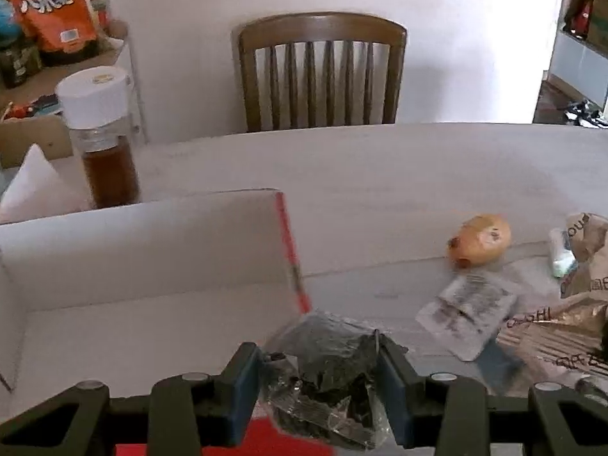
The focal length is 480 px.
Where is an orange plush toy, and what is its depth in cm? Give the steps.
Location: (481, 242)
Edge pixels: (468, 221), (489, 263)
Size in the image = sqrt((489 - 468)^2 + (263 - 221)^2) = 47 px
True size: about 4.8 cm
Depth = focal length * true size / size in the image = 480 * 4.8 / 47 = 49.0 cm
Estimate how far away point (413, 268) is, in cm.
49.0
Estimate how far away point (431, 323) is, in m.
0.43
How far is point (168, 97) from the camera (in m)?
1.25
